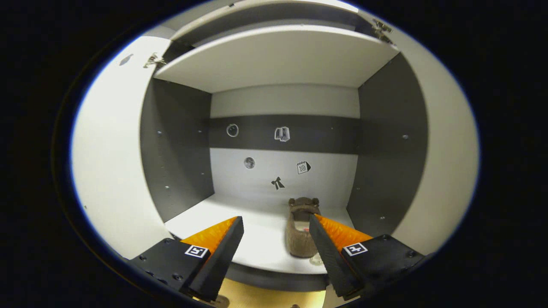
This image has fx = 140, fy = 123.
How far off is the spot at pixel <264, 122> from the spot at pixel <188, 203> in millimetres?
378 mm
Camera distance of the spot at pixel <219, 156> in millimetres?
456 mm
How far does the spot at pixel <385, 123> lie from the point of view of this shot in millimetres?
192 mm
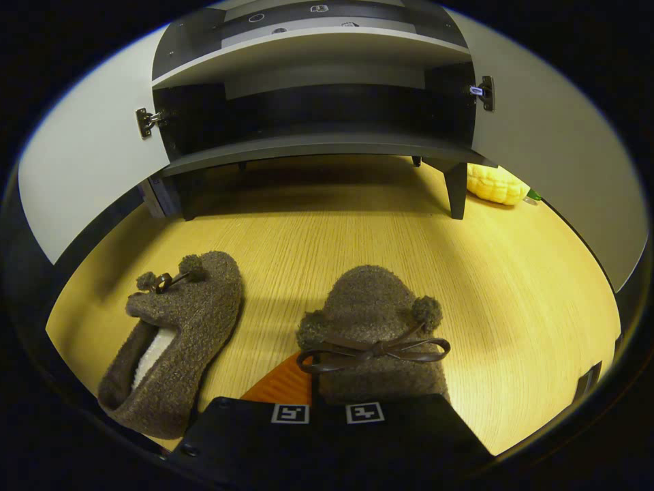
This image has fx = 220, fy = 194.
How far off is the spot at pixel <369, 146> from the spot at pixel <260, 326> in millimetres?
232 mm
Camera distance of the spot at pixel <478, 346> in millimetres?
133 mm
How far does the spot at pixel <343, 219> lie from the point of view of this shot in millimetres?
291 mm
